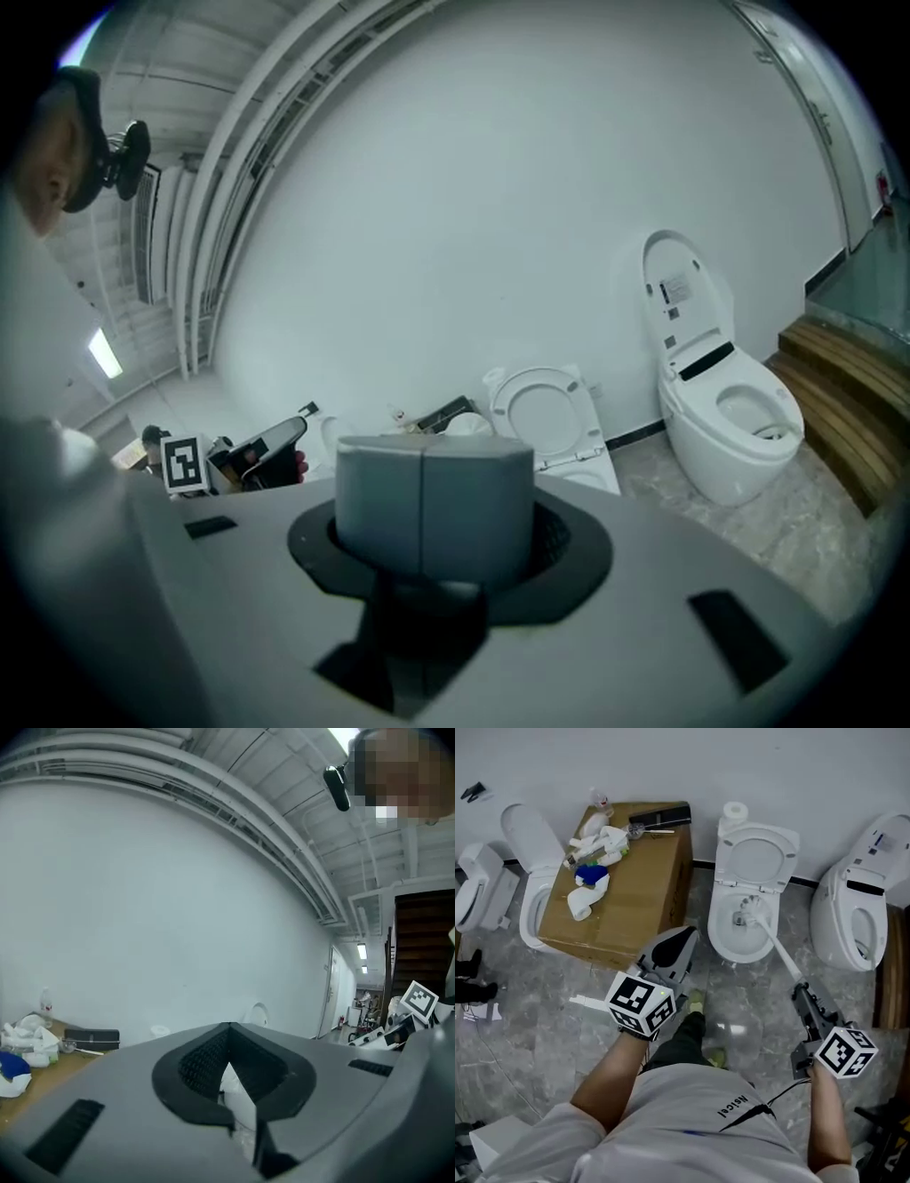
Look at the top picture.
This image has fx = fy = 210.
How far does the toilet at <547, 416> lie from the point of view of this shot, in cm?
Close to 71.3 cm.
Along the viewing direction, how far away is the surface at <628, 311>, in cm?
Looks like 73.9 cm.
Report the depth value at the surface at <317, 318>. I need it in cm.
Around 122.9 cm.
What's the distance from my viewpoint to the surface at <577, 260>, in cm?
Looks like 73.6 cm.
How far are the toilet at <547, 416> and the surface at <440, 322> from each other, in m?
The distance is about 0.623 m.
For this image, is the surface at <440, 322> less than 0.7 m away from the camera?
Nope.
